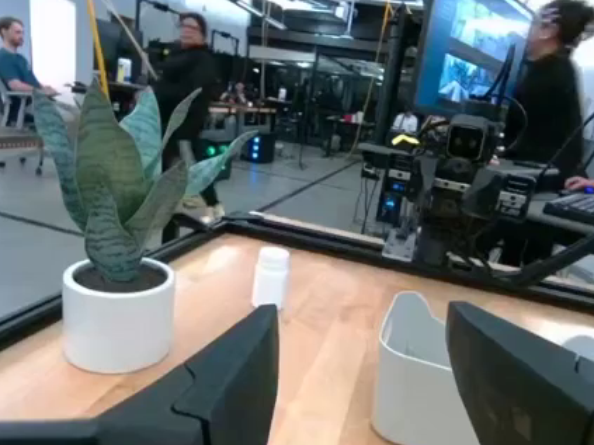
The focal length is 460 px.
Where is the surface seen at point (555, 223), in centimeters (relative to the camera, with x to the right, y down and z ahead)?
(66.0, 0.4, 112.6)

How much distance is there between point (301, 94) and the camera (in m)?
4.945

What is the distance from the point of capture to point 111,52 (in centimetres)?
425.5

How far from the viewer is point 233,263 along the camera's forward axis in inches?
27.38

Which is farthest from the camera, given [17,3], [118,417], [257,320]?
[17,3]

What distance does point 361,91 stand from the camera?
480.3 centimetres

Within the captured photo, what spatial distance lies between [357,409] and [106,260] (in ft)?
0.822

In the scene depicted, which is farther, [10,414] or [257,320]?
[10,414]

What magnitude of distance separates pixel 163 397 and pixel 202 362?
0.039 ft

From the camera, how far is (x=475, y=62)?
127.5 centimetres

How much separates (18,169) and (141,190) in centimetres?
448.8

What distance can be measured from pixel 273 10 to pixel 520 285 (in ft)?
15.828

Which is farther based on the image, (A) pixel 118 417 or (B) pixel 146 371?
(B) pixel 146 371

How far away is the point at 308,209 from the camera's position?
3.393 m

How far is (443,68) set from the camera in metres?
1.171

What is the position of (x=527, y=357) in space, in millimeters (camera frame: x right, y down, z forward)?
(38, 22, 72)

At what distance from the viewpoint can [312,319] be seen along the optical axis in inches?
21.56

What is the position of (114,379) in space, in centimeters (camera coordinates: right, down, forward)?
(-15.5, 13.4, 38.8)

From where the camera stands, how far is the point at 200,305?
1.784 ft

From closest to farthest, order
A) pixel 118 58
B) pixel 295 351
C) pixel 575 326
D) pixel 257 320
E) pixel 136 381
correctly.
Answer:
pixel 257 320 < pixel 136 381 < pixel 295 351 < pixel 575 326 < pixel 118 58

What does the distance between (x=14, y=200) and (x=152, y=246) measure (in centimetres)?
314.6

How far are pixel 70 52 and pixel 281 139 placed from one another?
2.344 m

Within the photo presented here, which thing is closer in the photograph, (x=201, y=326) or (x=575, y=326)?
(x=201, y=326)
